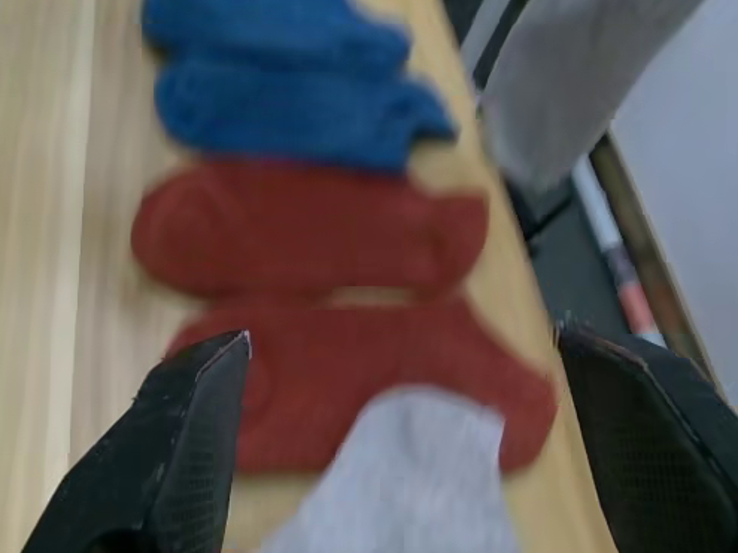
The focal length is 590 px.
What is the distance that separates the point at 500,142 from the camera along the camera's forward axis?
1.192 feet

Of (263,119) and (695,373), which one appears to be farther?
(263,119)

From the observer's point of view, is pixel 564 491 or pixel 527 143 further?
pixel 527 143

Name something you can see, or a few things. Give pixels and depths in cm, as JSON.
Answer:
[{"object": "flat grey sock", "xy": [386, 525], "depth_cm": 23.7}]

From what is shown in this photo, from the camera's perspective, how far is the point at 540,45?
0.314m

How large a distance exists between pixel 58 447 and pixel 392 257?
6.92 inches

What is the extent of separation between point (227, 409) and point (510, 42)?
1.005 feet

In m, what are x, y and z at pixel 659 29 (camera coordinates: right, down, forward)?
(0.129, -0.110, 0.258)

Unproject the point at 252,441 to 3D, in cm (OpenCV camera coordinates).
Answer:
(-4.7, 6.8, 23.6)

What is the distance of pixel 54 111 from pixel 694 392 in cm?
32.9

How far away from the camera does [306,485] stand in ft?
0.801

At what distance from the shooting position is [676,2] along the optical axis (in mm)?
246

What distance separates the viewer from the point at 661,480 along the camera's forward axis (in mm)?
71

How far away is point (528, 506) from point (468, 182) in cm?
18.6

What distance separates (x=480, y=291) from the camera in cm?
32.0

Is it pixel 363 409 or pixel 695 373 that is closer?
pixel 695 373

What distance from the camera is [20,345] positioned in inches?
9.60

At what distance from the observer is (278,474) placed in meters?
0.242
